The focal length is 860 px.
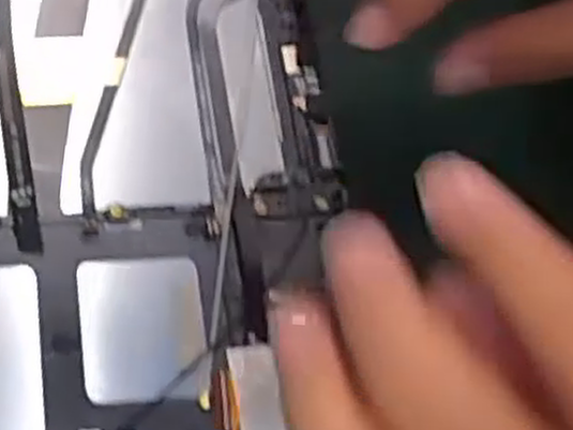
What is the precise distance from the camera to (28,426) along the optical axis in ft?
0.622

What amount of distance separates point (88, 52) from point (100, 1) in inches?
0.62

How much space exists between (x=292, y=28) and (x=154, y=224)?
0.064 m

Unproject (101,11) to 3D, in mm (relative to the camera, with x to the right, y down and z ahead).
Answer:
(-48, -53, 220)

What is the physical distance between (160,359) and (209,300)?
18mm

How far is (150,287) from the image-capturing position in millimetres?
205

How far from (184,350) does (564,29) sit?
11.1 cm

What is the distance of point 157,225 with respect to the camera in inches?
8.17

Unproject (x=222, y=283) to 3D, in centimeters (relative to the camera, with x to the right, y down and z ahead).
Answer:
(-1.6, 1.6, 20.7)

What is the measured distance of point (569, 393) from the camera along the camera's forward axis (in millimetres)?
147

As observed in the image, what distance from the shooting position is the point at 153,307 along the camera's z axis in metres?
0.204

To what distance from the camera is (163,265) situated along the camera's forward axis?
0.677ft

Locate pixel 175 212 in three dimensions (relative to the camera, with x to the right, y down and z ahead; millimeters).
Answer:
(-27, 0, 209)

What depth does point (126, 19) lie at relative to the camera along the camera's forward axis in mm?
222

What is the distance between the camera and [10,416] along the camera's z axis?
189 mm

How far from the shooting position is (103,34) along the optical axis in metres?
0.218

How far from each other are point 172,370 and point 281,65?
81 mm
